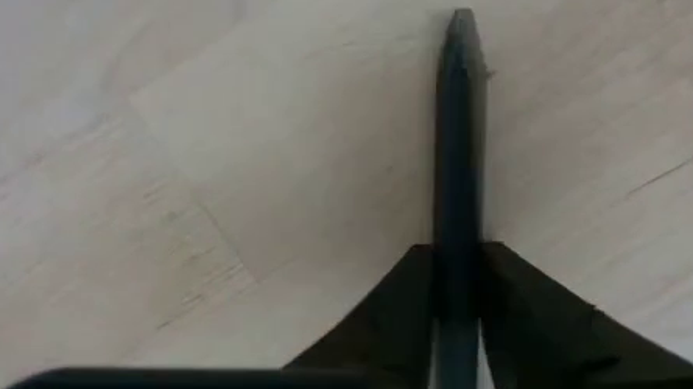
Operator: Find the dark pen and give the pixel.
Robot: 455,175
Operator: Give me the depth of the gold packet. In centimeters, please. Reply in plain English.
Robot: I can't see the gold packet here.
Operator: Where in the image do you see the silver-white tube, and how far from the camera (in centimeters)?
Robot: I don't see the silver-white tube anywhere in the frame.
